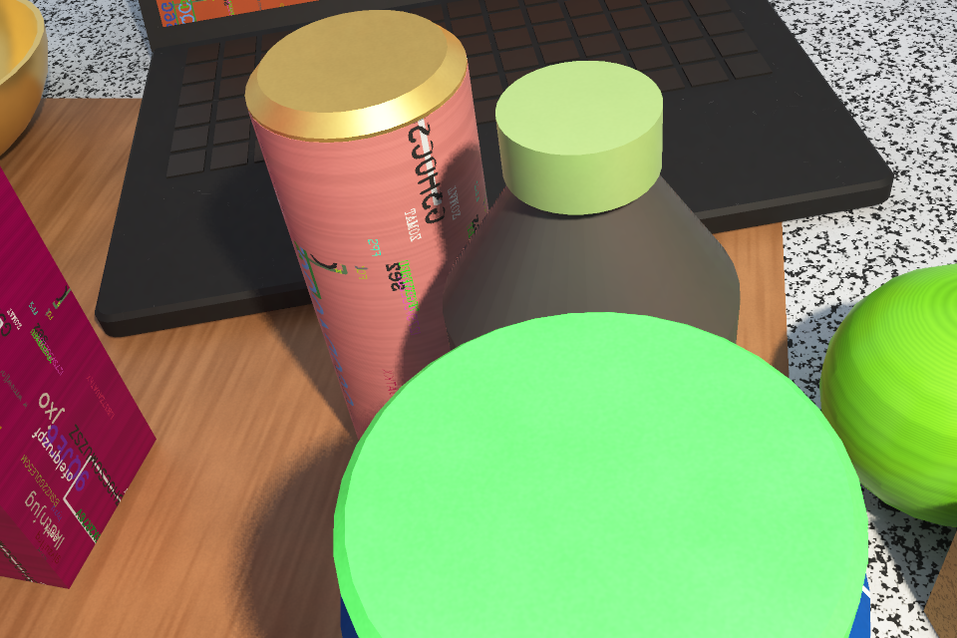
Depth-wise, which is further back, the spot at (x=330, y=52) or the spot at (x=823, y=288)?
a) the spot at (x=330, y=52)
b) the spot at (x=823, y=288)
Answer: b
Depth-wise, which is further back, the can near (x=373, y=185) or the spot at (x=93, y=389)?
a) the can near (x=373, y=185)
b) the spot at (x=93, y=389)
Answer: b
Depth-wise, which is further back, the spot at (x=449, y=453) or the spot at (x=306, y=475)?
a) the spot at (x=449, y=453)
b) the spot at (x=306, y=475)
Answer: b
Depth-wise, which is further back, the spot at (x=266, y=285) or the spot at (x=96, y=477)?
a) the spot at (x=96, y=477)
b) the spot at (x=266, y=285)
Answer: b
